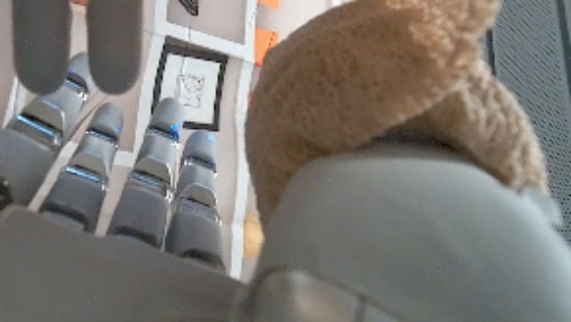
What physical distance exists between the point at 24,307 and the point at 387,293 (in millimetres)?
47

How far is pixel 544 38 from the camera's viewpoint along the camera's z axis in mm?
1468

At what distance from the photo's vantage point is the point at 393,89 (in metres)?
0.076

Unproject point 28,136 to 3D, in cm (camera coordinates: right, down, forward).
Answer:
(-6.9, -0.6, 10.5)

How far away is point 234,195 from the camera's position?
56.9 cm

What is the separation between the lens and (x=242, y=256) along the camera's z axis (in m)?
0.563

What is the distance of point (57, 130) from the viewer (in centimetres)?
11.6

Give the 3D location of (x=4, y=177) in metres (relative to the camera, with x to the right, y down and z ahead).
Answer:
(-0.066, 0.004, 0.091)

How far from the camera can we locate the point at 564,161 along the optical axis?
53.90 inches

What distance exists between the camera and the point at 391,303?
0.180 ft

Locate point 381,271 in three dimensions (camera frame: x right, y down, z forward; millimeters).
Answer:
(10, 12, 57)

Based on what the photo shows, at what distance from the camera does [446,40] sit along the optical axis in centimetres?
7.3

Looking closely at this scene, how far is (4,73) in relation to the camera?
16.75 inches
